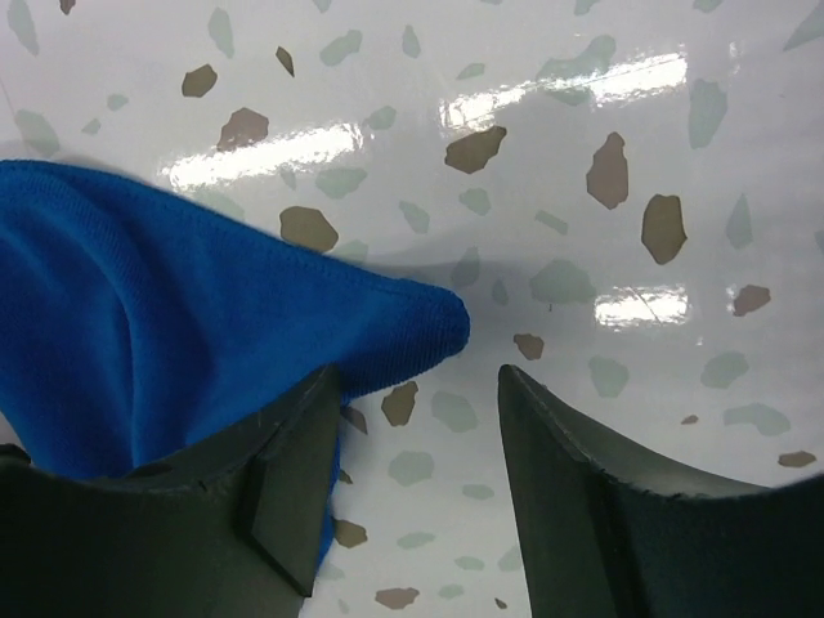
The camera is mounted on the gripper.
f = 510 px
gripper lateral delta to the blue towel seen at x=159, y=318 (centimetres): left by 9.1
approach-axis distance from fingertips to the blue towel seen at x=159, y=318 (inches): 1.2
